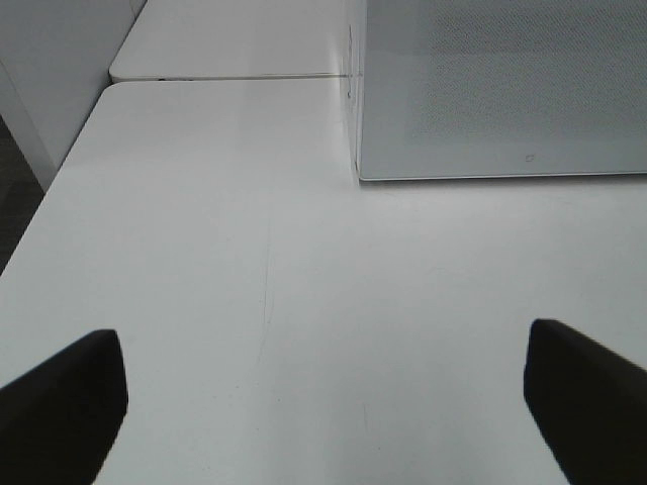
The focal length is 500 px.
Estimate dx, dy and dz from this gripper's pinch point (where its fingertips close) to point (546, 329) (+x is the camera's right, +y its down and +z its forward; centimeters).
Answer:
(5.0, -0.8, -1.0)

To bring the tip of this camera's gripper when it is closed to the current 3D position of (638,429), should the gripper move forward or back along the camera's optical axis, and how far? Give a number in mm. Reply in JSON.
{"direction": "back", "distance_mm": 39}

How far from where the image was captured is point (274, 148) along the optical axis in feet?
1.951

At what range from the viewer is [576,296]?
44.0 cm

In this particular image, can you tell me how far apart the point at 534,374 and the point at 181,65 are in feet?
2.330

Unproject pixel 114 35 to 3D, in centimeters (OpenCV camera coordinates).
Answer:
(-30.7, -27.4, 74.8)

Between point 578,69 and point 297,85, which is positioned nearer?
point 578,69

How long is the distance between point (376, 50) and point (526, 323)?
26.2 cm

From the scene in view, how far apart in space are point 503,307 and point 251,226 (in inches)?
9.91

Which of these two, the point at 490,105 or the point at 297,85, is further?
the point at 297,85

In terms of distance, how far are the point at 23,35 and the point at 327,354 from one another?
465 mm

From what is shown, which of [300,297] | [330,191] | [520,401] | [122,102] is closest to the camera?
[520,401]

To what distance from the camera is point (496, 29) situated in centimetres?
41.3

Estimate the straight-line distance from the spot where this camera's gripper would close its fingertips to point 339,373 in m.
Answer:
0.293

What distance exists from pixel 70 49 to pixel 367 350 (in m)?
0.523

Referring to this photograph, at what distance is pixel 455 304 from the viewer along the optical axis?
43.7 cm

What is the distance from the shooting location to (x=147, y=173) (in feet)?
1.874

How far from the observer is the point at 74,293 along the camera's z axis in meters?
0.461

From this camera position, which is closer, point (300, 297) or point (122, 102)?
point (300, 297)

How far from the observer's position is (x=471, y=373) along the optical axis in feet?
1.296

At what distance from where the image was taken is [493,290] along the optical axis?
446mm

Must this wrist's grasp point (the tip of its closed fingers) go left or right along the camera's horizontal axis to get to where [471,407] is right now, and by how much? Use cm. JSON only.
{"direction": "right", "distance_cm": 11.3}

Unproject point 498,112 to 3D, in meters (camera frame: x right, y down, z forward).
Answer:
(0.166, -0.101, 0.471)

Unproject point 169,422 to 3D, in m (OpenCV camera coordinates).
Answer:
(-0.114, 0.152, 0.378)

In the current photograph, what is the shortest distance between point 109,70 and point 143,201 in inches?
11.47

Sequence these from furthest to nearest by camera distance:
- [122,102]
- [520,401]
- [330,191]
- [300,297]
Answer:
[122,102]
[330,191]
[300,297]
[520,401]

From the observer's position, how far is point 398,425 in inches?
14.56
